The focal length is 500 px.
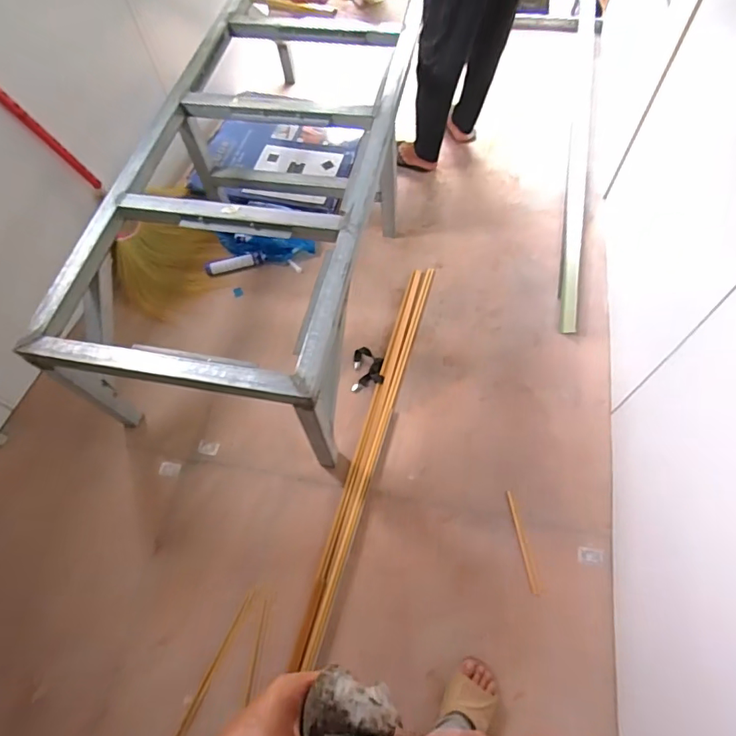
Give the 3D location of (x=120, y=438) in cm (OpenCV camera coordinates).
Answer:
(-74.5, 21.3, 150.6)

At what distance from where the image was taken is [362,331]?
1.711 m

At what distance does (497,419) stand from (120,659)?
1217 mm

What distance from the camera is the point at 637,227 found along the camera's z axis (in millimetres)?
1748

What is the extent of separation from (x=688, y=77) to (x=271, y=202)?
57.98 inches

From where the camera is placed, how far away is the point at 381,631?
1.258 m

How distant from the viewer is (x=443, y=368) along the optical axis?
1.631 metres

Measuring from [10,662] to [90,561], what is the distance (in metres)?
0.288

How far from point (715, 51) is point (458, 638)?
1735mm

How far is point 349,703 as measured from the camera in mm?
298

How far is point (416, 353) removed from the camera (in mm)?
1647

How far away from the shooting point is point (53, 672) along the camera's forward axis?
4.164 ft

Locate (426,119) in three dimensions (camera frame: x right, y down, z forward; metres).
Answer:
(0.220, -0.931, 1.872)

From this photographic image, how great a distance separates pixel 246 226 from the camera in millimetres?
1322

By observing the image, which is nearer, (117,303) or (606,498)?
(606,498)

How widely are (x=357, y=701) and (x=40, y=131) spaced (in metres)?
1.718

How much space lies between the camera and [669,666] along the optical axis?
1023 millimetres

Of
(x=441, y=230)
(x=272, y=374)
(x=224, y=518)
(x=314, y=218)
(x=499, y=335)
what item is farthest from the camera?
(x=441, y=230)

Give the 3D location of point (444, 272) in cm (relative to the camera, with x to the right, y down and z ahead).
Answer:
(28.0, -35.0, 182.3)

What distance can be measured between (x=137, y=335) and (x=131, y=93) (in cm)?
83.9

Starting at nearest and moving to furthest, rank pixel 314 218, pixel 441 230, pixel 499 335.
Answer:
pixel 314 218 → pixel 499 335 → pixel 441 230

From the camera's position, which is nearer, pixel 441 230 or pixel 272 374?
pixel 272 374

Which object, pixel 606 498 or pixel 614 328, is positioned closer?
pixel 606 498
